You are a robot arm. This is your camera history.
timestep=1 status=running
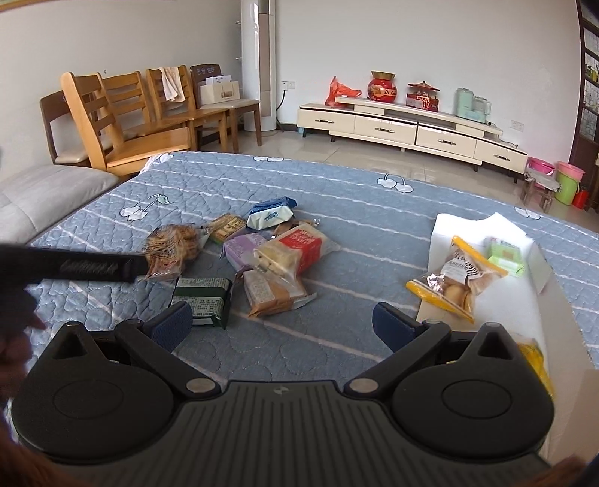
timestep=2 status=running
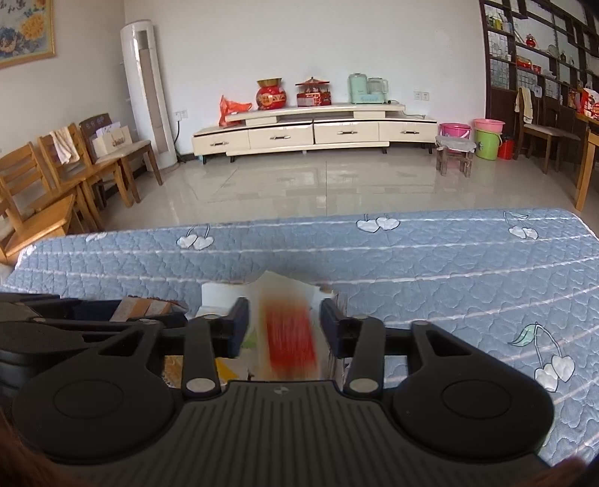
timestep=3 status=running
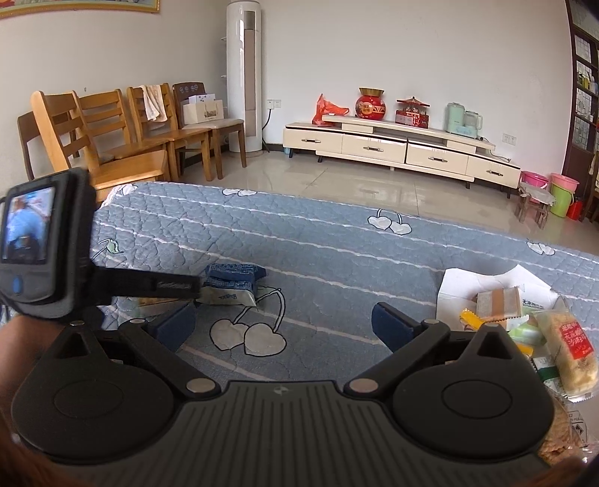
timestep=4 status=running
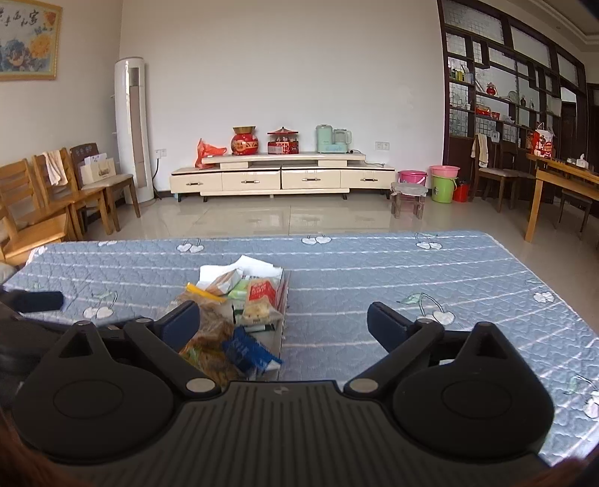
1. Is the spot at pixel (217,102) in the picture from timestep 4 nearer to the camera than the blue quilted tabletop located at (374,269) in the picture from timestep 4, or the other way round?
blue quilted tabletop located at (374,269) in the picture from timestep 4
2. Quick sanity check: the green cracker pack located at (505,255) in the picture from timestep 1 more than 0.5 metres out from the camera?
no
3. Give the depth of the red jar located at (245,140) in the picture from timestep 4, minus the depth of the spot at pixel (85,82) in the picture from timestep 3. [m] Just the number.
1.306
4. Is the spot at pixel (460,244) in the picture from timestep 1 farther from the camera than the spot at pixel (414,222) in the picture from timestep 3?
no
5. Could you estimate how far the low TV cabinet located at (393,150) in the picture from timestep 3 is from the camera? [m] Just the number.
2.145
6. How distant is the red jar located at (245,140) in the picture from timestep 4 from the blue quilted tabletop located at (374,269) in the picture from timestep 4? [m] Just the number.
2.311
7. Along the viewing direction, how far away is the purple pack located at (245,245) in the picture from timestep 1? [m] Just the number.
0.285
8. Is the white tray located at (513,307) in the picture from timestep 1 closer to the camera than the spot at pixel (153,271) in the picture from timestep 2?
yes
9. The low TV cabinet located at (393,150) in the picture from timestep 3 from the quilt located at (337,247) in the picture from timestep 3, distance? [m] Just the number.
2.119
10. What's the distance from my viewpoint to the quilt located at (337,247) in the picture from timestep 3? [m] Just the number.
0.342
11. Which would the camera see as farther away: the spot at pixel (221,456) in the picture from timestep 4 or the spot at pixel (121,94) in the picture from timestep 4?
spot at pixel (121,94) in the picture from timestep 4
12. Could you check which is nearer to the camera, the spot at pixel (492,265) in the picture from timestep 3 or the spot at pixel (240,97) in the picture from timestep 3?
spot at pixel (492,265) in the picture from timestep 3
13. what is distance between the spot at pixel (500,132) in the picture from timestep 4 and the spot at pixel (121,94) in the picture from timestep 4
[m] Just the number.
4.131
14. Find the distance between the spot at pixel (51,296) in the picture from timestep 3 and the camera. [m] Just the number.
0.099
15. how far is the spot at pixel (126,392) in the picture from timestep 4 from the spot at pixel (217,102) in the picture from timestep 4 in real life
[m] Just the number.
2.804
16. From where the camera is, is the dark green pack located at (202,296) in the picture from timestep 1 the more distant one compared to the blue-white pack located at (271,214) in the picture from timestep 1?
no
